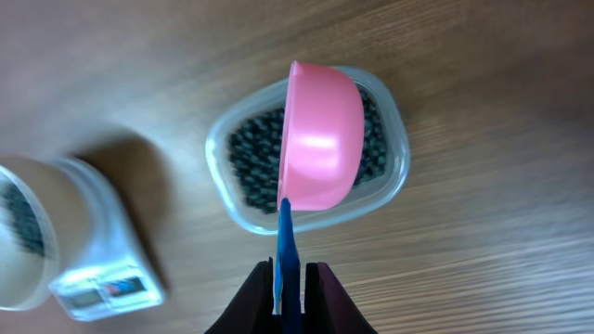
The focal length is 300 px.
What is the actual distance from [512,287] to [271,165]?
0.270 metres

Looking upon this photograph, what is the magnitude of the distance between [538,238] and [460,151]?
11.2cm

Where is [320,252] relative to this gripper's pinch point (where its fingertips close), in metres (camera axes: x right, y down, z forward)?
(0.030, 0.062, 0.242)

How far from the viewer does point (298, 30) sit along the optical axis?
29.5 centimetres

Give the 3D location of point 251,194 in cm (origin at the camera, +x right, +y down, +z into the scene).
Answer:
(-3.8, 2.6, 27.7)

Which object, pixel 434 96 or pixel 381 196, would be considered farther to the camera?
pixel 434 96

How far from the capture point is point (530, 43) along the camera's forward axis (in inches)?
10.06

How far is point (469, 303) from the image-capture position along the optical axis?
311 mm

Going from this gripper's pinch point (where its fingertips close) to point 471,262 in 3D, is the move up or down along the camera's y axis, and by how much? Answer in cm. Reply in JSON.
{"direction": "down", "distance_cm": 6.2}

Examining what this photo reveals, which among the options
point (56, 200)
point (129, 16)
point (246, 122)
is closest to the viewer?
point (246, 122)

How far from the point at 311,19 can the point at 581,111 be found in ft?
0.826

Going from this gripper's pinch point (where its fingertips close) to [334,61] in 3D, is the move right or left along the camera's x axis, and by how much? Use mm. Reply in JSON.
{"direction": "right", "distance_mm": 40}

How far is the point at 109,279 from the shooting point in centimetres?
38.4

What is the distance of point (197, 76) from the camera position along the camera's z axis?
32.7 cm

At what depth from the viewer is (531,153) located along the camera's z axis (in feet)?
0.891

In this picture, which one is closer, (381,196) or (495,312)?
(381,196)

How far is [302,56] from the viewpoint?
0.299 m

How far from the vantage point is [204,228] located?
36.2cm

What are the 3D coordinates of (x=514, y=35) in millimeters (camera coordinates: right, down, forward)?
(191, -113, 257)

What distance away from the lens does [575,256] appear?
0.920 feet

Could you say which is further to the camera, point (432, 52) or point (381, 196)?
point (432, 52)

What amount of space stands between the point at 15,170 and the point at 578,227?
52.8cm

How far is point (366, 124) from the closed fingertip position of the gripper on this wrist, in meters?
0.182

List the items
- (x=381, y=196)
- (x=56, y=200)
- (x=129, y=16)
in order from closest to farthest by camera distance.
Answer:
(x=381, y=196) < (x=56, y=200) < (x=129, y=16)

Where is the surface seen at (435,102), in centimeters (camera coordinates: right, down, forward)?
(13.3, -6.0, 28.1)

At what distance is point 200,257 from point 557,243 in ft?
1.238

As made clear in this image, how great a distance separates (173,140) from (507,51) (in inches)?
13.60
